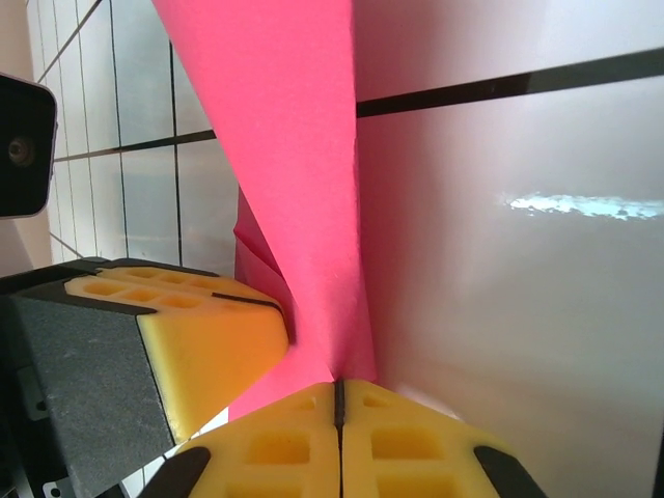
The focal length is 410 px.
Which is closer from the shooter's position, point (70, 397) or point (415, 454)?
point (415, 454)

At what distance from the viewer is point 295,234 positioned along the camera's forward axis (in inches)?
3.80

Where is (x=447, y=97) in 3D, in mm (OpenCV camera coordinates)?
(25, -33, 86)

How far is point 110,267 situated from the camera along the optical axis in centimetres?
14.6

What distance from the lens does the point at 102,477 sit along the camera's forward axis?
10.7 cm

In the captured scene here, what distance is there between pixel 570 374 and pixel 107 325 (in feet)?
0.334

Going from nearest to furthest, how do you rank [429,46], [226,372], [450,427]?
[450,427] < [429,46] < [226,372]

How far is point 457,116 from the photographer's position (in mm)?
85

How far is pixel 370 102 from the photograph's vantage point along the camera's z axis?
0.103 meters

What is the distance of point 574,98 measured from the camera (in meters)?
0.068

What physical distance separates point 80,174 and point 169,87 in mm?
242

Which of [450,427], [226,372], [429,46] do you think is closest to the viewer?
[450,427]

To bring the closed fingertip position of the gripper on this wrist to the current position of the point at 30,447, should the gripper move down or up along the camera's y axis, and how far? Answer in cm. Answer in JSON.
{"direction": "down", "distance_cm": 2.1}

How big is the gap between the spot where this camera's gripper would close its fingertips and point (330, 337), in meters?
0.015

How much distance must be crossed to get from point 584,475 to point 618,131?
0.198ft

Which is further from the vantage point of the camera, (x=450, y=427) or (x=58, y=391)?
(x=58, y=391)

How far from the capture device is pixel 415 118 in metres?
0.093

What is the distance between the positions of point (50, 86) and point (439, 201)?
539 mm

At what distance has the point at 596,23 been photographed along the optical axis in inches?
2.56

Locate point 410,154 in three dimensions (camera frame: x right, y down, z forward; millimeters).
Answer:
(18, -23, 95)

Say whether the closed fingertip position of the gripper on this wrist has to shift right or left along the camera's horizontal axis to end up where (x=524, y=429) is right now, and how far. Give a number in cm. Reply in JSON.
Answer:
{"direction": "right", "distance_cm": 3.6}

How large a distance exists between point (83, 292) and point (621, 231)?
128 millimetres

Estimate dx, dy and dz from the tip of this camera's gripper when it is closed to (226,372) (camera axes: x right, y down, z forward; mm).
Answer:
(-30, -2, 17)

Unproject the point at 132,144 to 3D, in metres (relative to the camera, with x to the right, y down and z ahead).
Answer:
(-0.124, -0.068, 0.253)

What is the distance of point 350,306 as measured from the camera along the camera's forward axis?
3.82 inches

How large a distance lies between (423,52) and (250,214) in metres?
0.082

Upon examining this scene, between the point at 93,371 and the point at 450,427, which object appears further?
the point at 93,371
